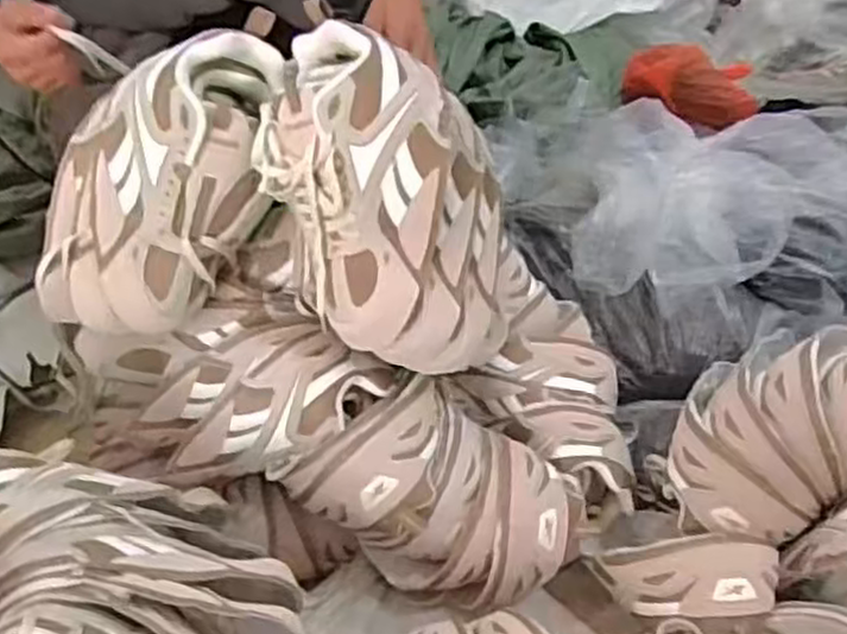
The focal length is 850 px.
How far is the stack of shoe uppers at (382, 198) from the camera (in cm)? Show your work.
Endpoints: (327, 21), (456, 372)
Real size ≈ 31.2 cm
Apparent size = √((456 - 327)² + (372 - 21)²) = 374 px
Distance = focal length × real size / apparent size = 850 × 31.2 / 374 = 70.9 cm
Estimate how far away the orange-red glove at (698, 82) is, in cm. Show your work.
Endpoints: (627, 64), (759, 111)
Real size ≈ 21.2 cm
Apparent size = √((759 - 627)² + (111 - 64)²) = 140 px
Distance = focal length × real size / apparent size = 850 × 21.2 / 140 = 128.7 cm
